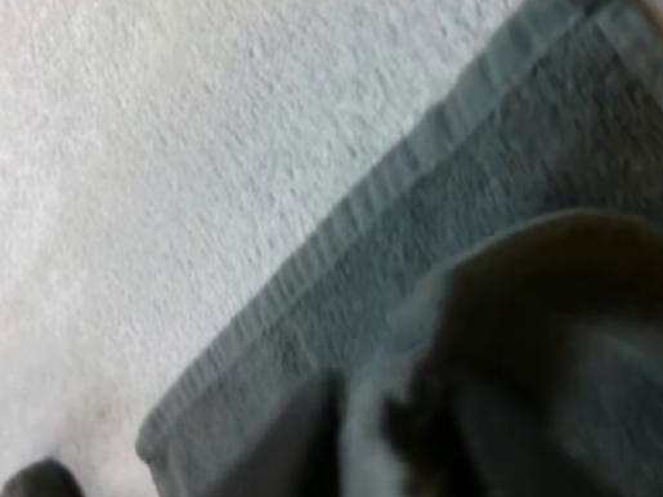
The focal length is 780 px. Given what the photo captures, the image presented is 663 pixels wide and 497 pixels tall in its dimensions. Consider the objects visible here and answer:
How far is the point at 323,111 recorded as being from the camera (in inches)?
9.29

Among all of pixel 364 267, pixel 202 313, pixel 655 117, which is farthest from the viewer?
pixel 202 313

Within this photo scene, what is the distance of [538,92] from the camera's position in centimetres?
18.0

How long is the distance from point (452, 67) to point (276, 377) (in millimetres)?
137

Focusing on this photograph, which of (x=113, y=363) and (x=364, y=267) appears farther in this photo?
(x=113, y=363)

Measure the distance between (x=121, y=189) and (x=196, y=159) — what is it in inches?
2.49

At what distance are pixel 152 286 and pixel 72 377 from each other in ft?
0.402

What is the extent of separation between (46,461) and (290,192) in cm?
31.2

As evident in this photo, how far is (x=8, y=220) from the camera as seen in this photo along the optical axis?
0.450 meters

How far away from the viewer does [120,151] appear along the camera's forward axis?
335mm

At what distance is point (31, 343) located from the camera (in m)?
0.467

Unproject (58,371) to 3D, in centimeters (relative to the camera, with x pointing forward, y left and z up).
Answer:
(44.6, 15.2, -6.9)

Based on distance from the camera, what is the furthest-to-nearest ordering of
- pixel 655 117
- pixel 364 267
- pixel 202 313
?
pixel 202 313 > pixel 364 267 > pixel 655 117

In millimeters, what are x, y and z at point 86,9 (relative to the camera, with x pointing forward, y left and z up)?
(328, 100, 98)

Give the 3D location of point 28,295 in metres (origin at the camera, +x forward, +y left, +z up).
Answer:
(0.454, 0.171, -0.027)

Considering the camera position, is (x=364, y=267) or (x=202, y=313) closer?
(x=364, y=267)

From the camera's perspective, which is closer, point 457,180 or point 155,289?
point 457,180

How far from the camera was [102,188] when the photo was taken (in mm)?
356

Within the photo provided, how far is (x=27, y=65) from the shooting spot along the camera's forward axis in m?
0.383

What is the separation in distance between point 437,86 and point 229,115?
9.3 centimetres

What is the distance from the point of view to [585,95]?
0.172 m

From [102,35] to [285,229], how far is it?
0.412 ft

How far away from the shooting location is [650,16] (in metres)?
0.158
